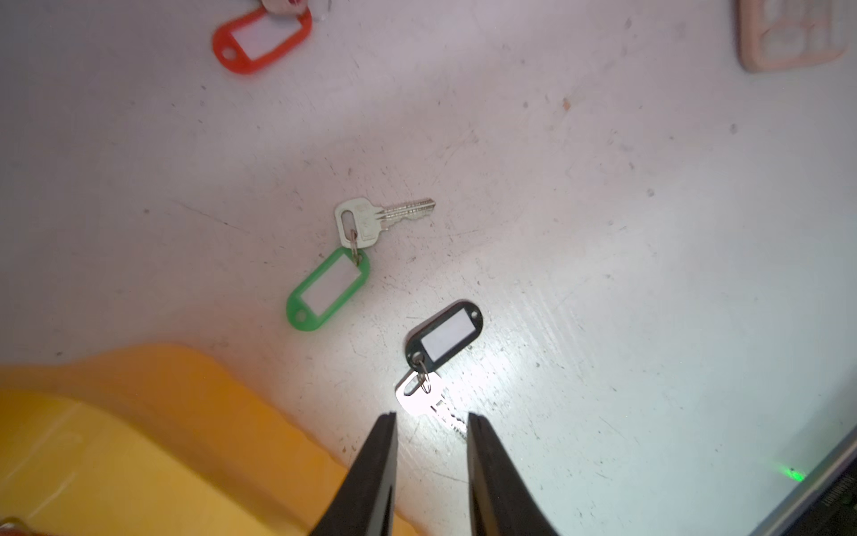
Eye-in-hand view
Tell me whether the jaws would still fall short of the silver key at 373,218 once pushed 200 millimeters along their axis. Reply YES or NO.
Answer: NO
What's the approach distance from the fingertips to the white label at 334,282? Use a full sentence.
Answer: Projected onto the approach axis, the distance from the fingertips to the white label at 334,282 comes to 7.0 centimeters.
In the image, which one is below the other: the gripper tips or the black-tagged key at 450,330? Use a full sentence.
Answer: In the image, the gripper tips are below the black-tagged key at 450,330.
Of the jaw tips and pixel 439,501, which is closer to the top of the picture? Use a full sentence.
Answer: The jaw tips are nearer the top of the picture than pixel 439,501.
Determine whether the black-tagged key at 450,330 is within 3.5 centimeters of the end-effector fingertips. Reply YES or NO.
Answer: NO
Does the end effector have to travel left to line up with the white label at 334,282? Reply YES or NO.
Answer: YES
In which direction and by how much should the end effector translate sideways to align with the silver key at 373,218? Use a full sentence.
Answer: The lateral shift required before the jaws line up with the silver key at 373,218 is 2.9 centimeters left.
